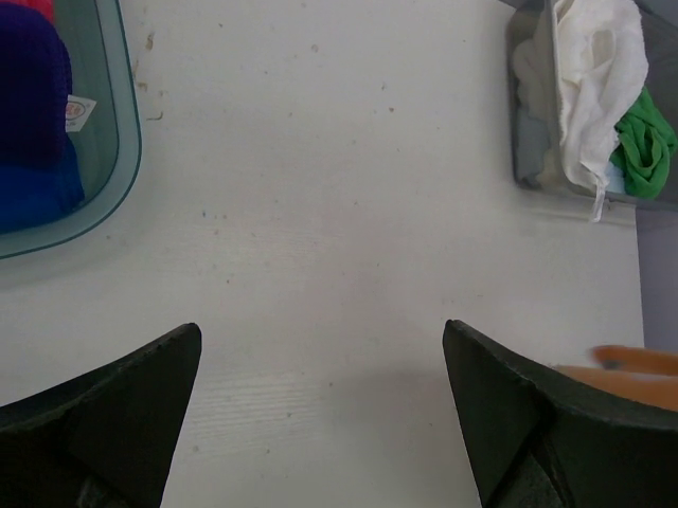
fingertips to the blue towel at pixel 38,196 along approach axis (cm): 12.1
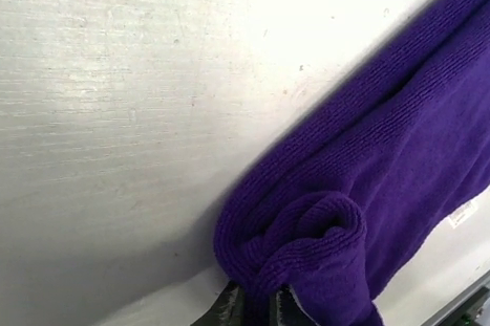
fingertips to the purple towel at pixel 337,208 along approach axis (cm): 2.0
